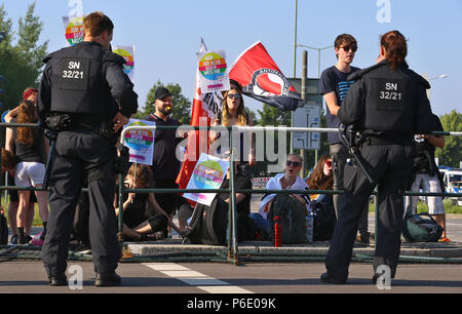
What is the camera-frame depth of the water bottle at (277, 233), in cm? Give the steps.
Edge pixels: (277, 216), (277, 247)
Actual size across the view ≈ 34.6 cm
Size in the image = 247 − 216 = 31 px
Focal length ≈ 830 px
Depth = focal length × actual size ÷ size in the image = 830 × 34.6 ÷ 31 = 926.4 cm
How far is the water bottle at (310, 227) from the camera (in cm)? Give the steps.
Edge pixels: (310, 213), (309, 242)
Actual size across the view ≈ 34.1 cm
Size in the image = √((310 − 309)² + (242 − 213)²) = 29 px
Depth = focal length × actual size ÷ size in the image = 830 × 34.1 ÷ 29 = 976.0 cm
